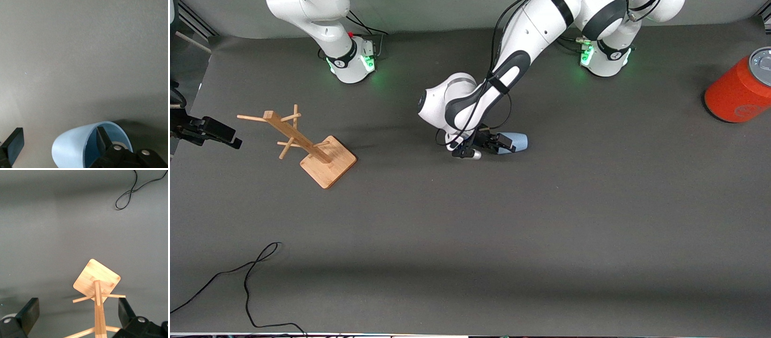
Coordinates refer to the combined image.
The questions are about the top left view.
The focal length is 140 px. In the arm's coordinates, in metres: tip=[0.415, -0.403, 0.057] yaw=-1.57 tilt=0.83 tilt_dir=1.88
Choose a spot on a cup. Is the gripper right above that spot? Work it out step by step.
Cup: pixel (72, 148)
Spot straight below the gripper: (80, 124)
Offset right in the image ≈ 0.020 m (measured parallel to the ground, though from here the point appears left of the landing spot)
Offset up in the image ≈ -0.006 m
Image right, in the arm's axes = (cos(yaw), sin(yaw)) = (cos(-1.57), sin(-1.57)) = (0.001, -1.000)
Image up, in the arm's axes = (-sin(yaw), cos(yaw)) = (1.000, 0.001)
Move = offset right * image right + offset up * image up = 0.020 * (0.001, -1.000) + (-0.006) * (1.000, 0.001) = (-0.006, -0.020) m
Goal = tip + move = (0.415, -0.403) + (-0.006, -0.020) = (0.409, -0.423) m
Distance to move = sqrt((-0.006)^2 + (-0.020)^2) = 0.021 m
Lined up (within 0.02 m)? 0.021 >= 0.02, so no
